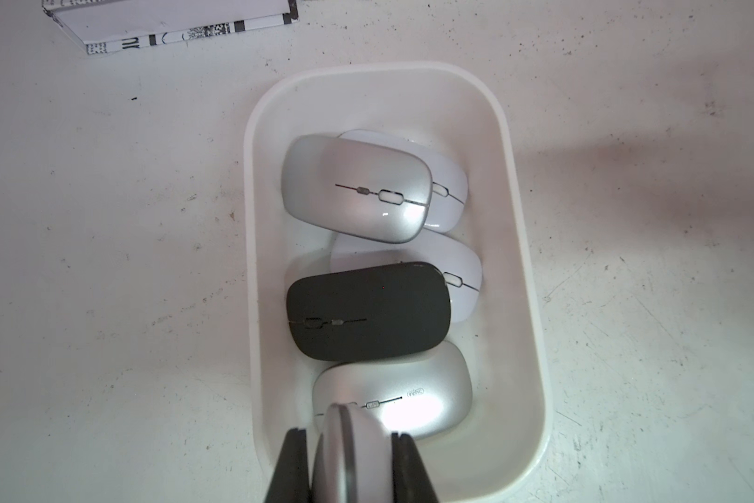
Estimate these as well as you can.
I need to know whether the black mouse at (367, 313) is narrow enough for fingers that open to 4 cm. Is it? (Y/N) N.
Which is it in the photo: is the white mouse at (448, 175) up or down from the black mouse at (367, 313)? up
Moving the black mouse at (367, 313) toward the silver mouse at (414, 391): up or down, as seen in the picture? down
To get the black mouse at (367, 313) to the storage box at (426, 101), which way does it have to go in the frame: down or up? up
